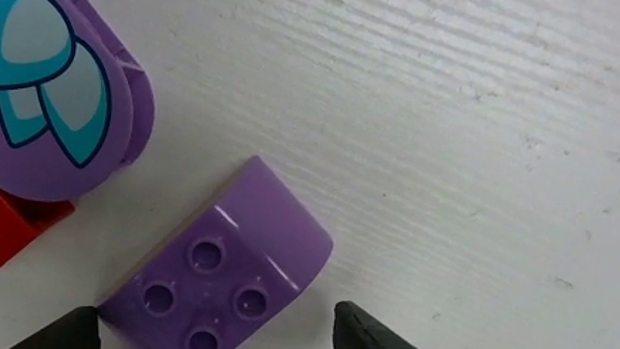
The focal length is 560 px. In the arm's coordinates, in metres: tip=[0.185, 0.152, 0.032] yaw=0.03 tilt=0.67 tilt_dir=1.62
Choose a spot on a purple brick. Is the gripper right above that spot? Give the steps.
Purple brick: at (221, 274)
Spot straight below the gripper: (216, 316)
Offset right in the image ≈ 0.001 m
Offset up in the image ≈ 0.014 m
Image right, in the arm's axes = (cos(yaw), sin(yaw)) = (cos(0.03), sin(0.03)) = (1.000, 0.030)
Image up, in the arm's axes = (-sin(yaw), cos(yaw)) = (-0.030, 1.000)
Move = offset right · image right + offset up · image up = 0.001 · (1.000, 0.030) + 0.014 · (-0.030, 1.000) = (0.001, 0.014) m
Goal = tip + move = (0.185, 0.152) + (0.001, 0.014) = (0.186, 0.166) m
Length of the move = √(0.001² + 0.014²) = 0.014 m
Lined up (within 0.02 m)? 0.014 < 0.02, so yes
